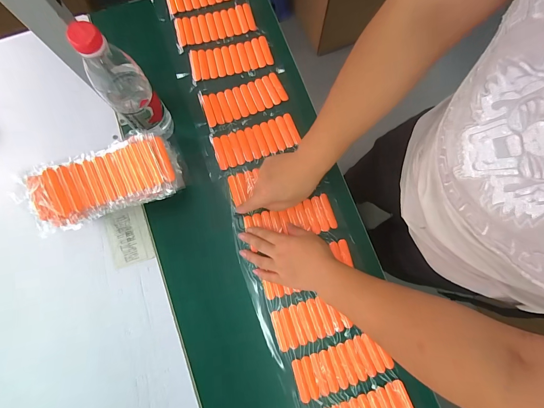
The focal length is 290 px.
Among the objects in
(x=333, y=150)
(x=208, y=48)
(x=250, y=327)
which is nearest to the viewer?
(x=333, y=150)

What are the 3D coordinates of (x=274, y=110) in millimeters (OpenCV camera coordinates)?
(5, -175, 532)

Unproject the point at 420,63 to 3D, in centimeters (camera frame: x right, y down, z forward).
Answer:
(14.8, -14.1, 28.5)

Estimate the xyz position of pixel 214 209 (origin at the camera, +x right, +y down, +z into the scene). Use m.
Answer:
(-0.107, 0.011, 0.527)

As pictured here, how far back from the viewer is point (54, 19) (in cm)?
33.8

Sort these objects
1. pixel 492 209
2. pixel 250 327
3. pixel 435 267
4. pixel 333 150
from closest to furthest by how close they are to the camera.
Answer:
pixel 492 209, pixel 333 150, pixel 435 267, pixel 250 327

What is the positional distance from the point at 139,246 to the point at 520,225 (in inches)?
19.47

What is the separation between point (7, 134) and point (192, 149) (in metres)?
0.382

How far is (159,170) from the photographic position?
1.304 ft

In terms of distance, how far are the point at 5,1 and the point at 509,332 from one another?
59.1 centimetres

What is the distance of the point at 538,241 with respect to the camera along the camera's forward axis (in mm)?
192

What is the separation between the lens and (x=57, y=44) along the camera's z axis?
1.192ft

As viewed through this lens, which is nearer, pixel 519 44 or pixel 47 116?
pixel 519 44

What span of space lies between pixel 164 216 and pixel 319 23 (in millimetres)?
1333

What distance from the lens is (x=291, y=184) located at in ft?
1.324

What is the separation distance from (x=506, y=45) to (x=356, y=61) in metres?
0.143

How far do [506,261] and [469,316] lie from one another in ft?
0.229

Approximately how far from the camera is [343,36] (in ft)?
4.072

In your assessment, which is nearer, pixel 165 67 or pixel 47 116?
pixel 165 67

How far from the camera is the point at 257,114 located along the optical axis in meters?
0.530

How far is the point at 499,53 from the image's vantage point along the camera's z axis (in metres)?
0.211

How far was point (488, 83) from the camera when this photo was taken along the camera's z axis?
22.2cm
